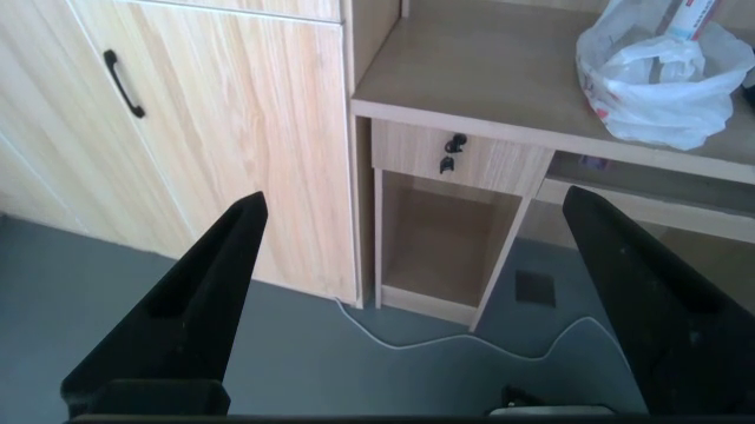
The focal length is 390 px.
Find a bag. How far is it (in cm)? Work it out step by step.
Pixel: (658, 81)
Edges: (579, 37), (731, 113)
Size in the image = √((731 − 579)² + (113 − 37)²) = 170 px
Actual size ≈ 22.0 cm
Depth = focal length × actual size / size in the image = 390 × 22.0 / 170 = 50.5 cm
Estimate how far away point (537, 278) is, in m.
1.071
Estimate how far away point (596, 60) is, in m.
0.532
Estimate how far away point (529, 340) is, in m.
0.966
